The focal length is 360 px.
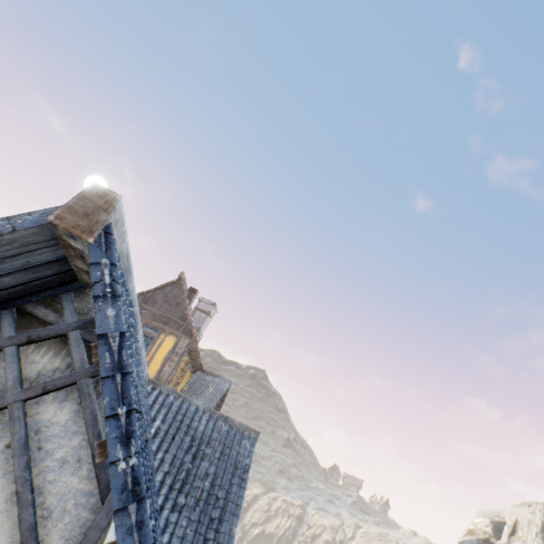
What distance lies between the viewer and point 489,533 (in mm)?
33107

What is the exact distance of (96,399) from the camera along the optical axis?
7.94 ft

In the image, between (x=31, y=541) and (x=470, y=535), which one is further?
(x=470, y=535)

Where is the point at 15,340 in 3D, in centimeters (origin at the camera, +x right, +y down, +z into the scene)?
(-162, 45, 240)

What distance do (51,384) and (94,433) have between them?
411mm

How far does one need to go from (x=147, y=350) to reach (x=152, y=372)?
117 centimetres

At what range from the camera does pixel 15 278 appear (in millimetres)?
2249

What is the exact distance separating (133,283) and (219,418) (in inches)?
264

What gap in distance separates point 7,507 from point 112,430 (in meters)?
1.05

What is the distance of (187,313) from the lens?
765 inches

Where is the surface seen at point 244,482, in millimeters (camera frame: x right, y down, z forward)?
(-569, 4616, 7723)

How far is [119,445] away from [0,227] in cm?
119

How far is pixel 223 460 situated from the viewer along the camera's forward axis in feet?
26.1

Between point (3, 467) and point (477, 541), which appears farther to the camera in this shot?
point (477, 541)

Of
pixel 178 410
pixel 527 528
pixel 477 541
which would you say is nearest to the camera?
pixel 178 410

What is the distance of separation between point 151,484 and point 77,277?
1.44 meters

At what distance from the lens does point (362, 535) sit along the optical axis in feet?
213

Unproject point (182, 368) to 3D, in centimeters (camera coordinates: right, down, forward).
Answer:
(-490, 544, 2017)

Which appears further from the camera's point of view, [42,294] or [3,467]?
[42,294]

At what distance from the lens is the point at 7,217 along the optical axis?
190 centimetres

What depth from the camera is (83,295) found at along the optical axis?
105 inches

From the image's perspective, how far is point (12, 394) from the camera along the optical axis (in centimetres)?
229

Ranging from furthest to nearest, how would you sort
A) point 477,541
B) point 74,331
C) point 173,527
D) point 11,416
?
point 477,541 → point 173,527 → point 74,331 → point 11,416
